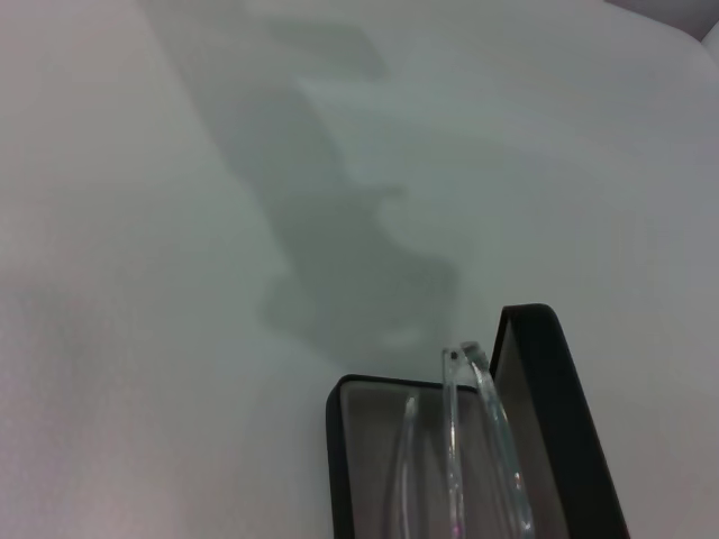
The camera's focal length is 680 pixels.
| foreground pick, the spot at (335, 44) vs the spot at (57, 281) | the spot at (57, 281) |
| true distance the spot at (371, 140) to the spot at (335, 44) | 8.6 cm |
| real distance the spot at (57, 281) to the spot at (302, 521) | 12.8 cm |
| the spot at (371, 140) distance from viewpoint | 37.7 cm |
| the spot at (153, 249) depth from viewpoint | 28.5 cm |
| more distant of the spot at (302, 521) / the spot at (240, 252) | the spot at (240, 252) |
